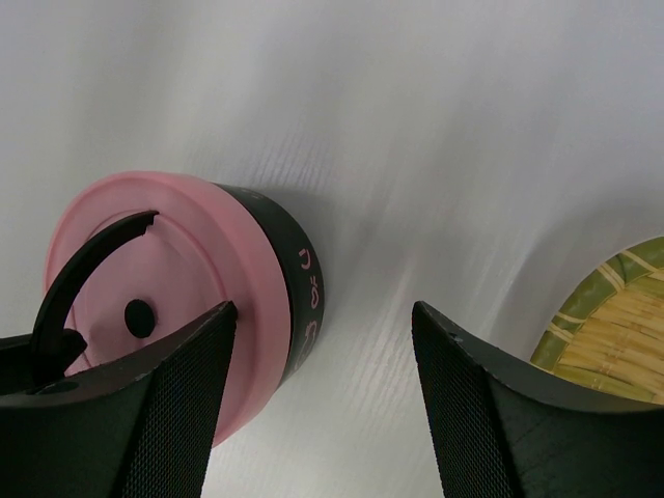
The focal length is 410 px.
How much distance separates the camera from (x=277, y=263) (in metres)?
0.16

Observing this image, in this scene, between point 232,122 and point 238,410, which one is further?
point 232,122

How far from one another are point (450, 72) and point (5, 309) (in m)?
0.35

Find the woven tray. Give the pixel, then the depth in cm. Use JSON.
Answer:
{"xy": [612, 310], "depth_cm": 15.1}

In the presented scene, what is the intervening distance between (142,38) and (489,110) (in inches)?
8.09

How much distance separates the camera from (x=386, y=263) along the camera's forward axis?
0.675ft

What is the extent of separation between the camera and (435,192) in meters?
0.19

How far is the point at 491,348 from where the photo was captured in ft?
0.33

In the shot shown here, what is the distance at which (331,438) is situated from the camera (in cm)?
22.5

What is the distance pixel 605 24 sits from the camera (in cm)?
16.6

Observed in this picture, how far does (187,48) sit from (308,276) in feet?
0.51

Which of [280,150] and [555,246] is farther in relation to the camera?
[280,150]

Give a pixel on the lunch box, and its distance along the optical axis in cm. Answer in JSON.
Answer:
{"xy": [302, 278], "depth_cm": 18.4}

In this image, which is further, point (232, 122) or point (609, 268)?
point (232, 122)

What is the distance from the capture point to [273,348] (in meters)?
0.15

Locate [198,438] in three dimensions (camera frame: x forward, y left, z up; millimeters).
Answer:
(105, 35, -48)

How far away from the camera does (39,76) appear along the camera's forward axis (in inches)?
10.79

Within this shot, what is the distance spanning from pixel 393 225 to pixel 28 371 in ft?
0.53

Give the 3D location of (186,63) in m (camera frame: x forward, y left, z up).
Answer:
(0.234, 0.085, 0.110)
